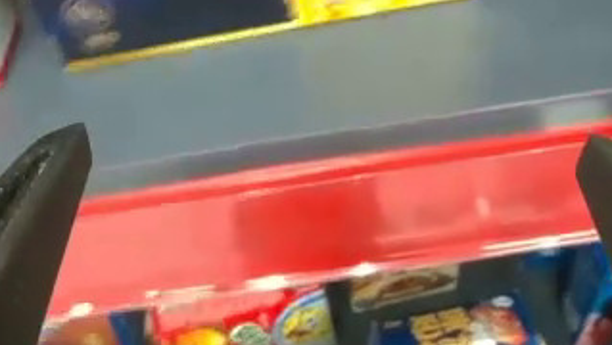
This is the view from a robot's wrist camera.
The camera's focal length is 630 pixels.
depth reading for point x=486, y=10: 25 cm
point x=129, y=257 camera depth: 21 cm
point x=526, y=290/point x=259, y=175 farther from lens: point x=526, y=290
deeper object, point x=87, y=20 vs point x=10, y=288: point x=87, y=20
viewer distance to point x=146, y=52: 25 cm
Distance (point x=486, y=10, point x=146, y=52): 13 cm
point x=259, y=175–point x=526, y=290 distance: 45 cm
